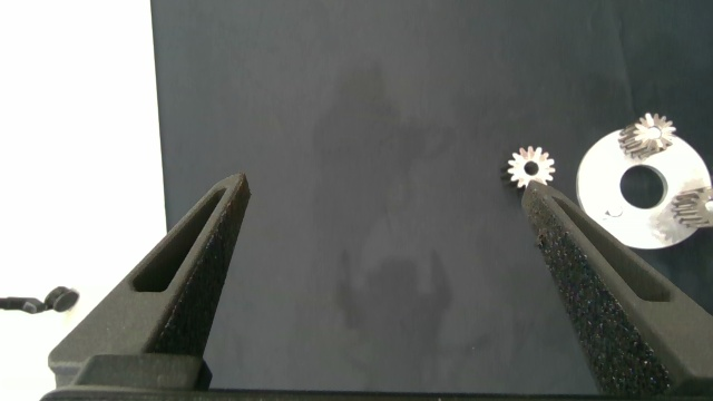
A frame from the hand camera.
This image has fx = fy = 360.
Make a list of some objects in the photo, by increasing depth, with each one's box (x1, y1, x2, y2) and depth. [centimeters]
1. silver metal gear: [672, 187, 713, 228], 38.2 cm
2. silver metal gear: [619, 113, 676, 159], 38.2 cm
3. silver metal gear: [507, 146, 556, 188], 40.7 cm

